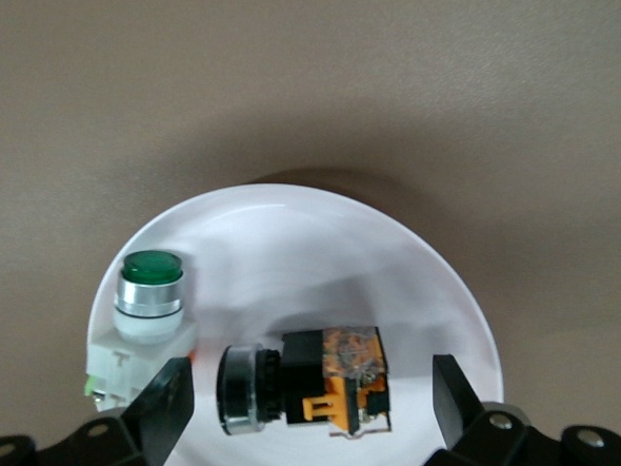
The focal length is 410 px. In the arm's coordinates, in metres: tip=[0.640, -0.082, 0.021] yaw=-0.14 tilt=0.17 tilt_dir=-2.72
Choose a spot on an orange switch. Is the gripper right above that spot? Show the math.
Orange switch: at (316, 382)
Going straight down, the gripper lands at: (312, 363)
Error right in the image ≈ 0.003 m
Error up in the image ≈ -0.005 m
Image right, in the arm's axes = (cos(yaw), sin(yaw)) = (cos(-0.14), sin(-0.14)) = (0.990, -0.140)
Image up, in the arm's axes = (-sin(yaw), cos(yaw)) = (0.140, 0.990)
Move = error right * image right + error up * image up = 0.003 * (0.990, -0.140) + (-0.005) * (0.140, 0.990) = (0.002, -0.005) m
New position = tip + move = (0.640, -0.082) + (0.002, -0.005) = (0.642, -0.087) m
Length of the move = sqrt(0.002^2 + (-0.005)^2) = 0.005 m
Lined up (within 0.02 m)? 0.005 < 0.02, so yes
